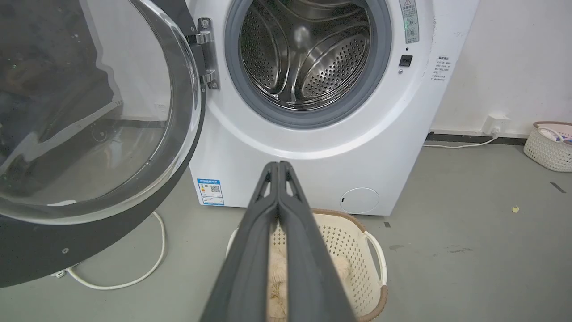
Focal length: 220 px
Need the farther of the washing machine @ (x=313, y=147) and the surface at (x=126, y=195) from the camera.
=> Looks like the washing machine @ (x=313, y=147).
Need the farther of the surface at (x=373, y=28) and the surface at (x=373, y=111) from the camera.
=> Looks like the surface at (x=373, y=111).
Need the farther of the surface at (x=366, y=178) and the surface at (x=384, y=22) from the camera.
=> Looks like the surface at (x=366, y=178).
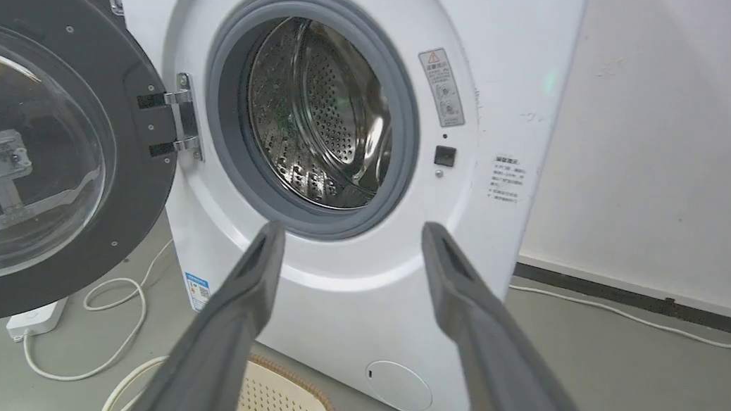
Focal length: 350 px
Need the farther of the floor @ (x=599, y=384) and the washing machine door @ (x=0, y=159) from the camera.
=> Looks like the floor.
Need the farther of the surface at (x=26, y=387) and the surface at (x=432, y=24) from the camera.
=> Looks like the surface at (x=26, y=387).
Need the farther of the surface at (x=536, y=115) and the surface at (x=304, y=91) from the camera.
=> Looks like the surface at (x=304, y=91).
